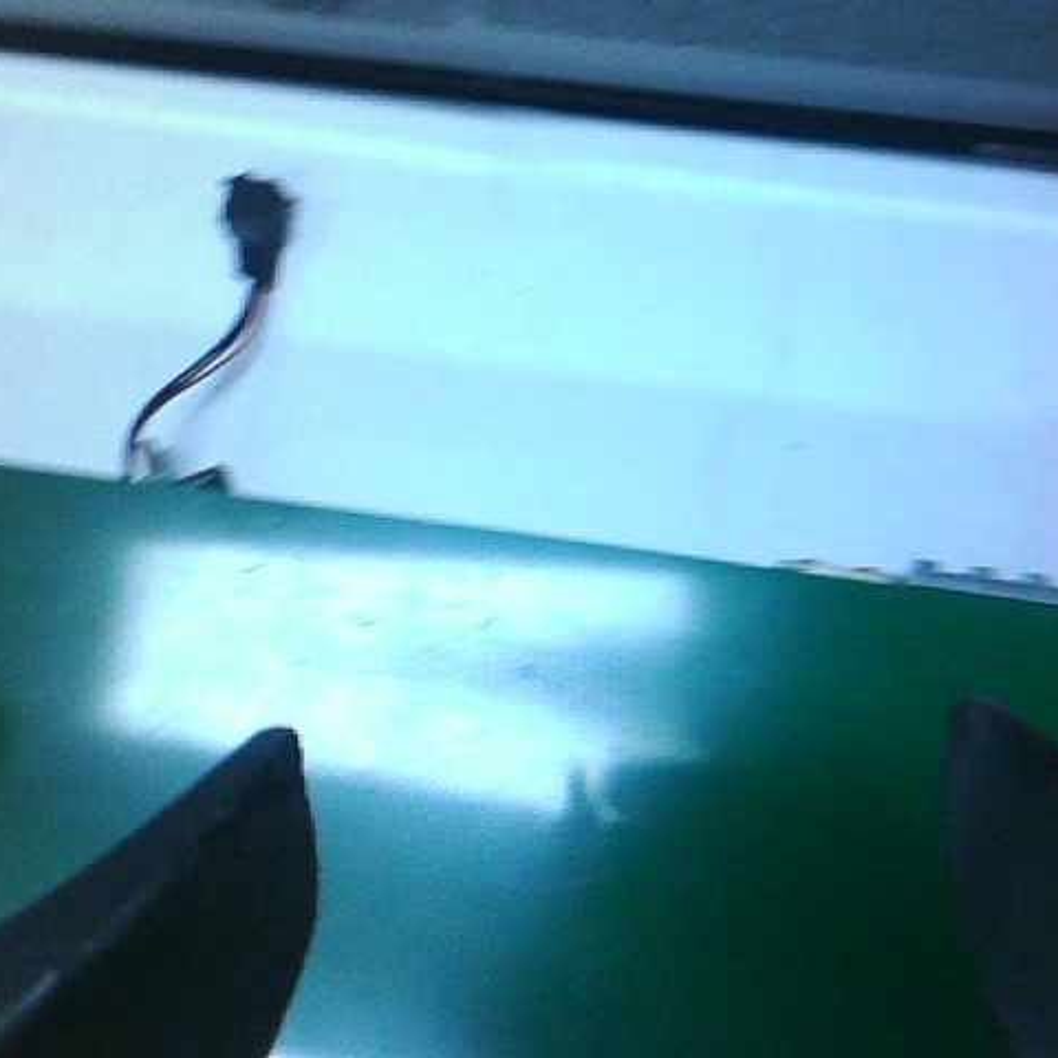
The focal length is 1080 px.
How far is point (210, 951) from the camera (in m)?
0.088
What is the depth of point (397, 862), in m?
0.272
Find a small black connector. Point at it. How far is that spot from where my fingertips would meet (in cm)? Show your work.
Where the fingertips would meet: pixel (643, 801), depth ≈ 11.7 cm
Small black connector: pixel (256, 208), depth ≈ 38.3 cm
Ahead = object depth − fingertip depth = 38.3 − 11.7 = 26.6 cm
Right of the fingertips ≈ -12.9 cm
Down from the fingertips ≈ -13.6 cm
Distance = √(ahead² + right² + down²) = √(26.6² + (-12.9)² + (-13.6)²) = 32.5 cm
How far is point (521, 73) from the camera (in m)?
0.399
